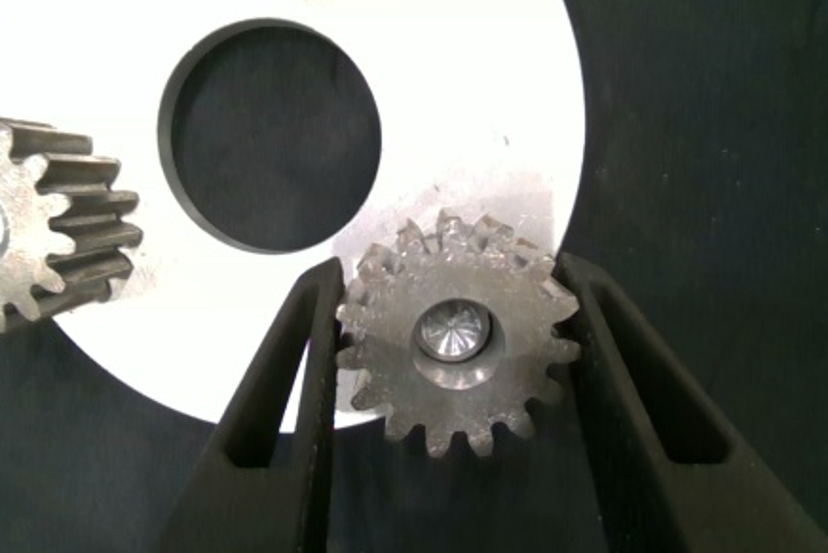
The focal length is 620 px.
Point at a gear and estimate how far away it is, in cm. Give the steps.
Location: (8, 228)
Edges: (4, 120), (4, 329)
Apparent size = 329 - 120 = 209 px
Physical size: about 4.0 cm
Depth = focal length * physical size / apparent size = 620 * 4.0 / 209 = 11.9 cm
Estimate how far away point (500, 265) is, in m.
0.097
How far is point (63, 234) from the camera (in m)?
0.118
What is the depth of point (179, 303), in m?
0.145
